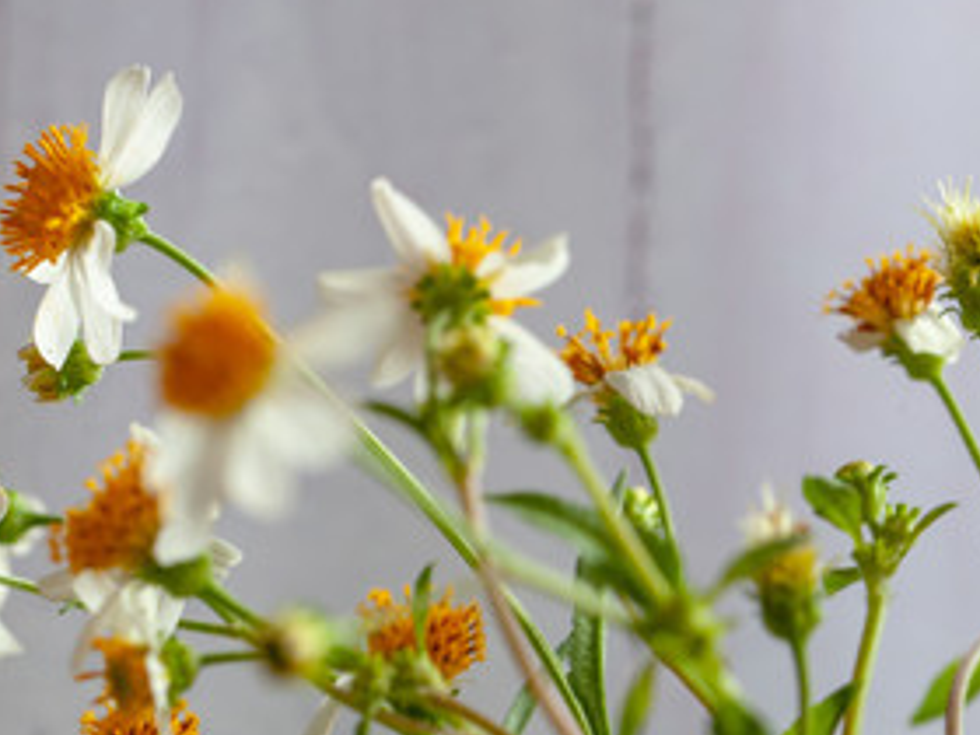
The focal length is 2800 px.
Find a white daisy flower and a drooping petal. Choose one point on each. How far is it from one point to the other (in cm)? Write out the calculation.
White daisy flower: pixel (75, 215), depth ≈ 24.1 cm
Drooping petal: pixel (138, 124), depth ≈ 24.0 cm
Difference across the image ≈ 0.9 cm
Depth difference = 24.1 − 24.0 = 0.1 cm
Total distance = √(difference across the image² + depth difference²) = √(0.9² + 0.1²) = 0.9 cm
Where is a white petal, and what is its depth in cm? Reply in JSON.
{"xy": [99, 299], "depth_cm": 23.9}
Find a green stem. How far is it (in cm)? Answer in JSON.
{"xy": [855, 715], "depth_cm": 21.9}
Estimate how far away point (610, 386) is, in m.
0.243
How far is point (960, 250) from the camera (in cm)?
24.3
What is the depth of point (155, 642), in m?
0.212
